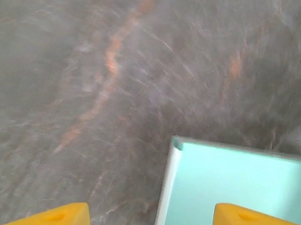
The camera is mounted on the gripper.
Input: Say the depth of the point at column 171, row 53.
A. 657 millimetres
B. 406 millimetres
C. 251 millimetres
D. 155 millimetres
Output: C.
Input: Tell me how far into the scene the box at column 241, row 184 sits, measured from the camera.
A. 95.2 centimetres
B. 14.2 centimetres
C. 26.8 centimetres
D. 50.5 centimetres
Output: C.
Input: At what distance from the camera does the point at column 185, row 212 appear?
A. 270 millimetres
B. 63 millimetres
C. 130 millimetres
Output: A.
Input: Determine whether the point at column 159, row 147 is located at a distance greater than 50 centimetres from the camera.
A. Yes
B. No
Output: B.
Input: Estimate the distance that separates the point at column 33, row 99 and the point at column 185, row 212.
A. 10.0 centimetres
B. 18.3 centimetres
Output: B.
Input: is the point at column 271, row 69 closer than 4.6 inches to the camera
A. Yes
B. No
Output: B.
